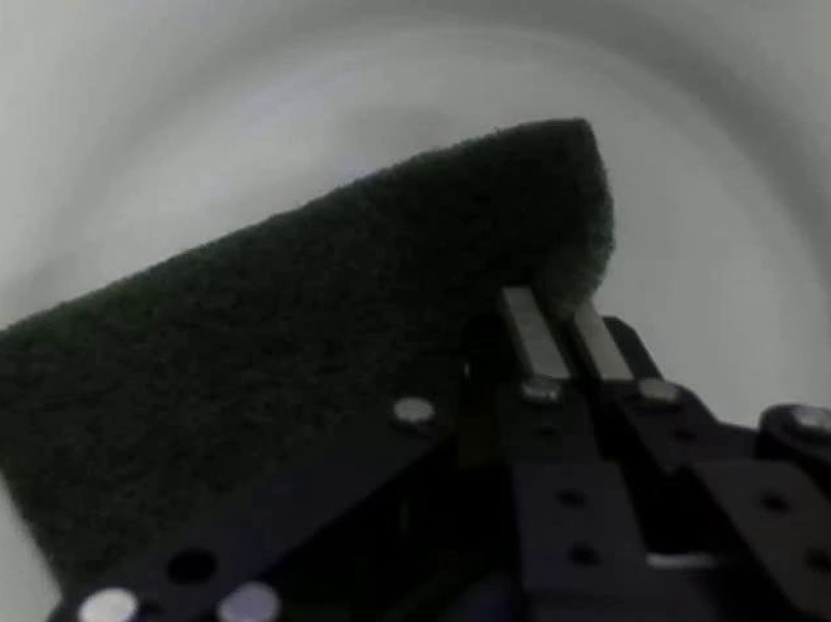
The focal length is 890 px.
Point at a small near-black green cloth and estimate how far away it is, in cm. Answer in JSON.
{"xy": [184, 377], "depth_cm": 16.4}
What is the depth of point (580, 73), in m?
0.173
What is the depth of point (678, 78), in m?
0.172
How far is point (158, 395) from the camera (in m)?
0.164
